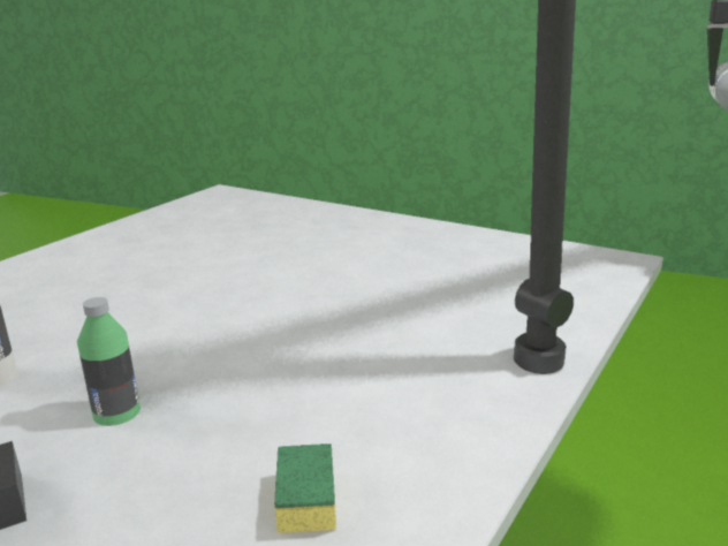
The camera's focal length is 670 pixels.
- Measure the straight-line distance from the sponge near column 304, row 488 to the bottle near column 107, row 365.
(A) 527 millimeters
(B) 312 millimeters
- B
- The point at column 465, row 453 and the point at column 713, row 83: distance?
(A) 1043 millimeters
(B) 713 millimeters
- B
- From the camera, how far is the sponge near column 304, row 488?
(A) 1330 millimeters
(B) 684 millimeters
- B
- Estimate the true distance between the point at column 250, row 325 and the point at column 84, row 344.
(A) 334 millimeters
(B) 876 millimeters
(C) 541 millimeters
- A
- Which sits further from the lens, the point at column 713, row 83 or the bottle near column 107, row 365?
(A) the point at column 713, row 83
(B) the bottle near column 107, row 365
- A
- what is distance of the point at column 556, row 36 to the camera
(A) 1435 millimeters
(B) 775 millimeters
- B
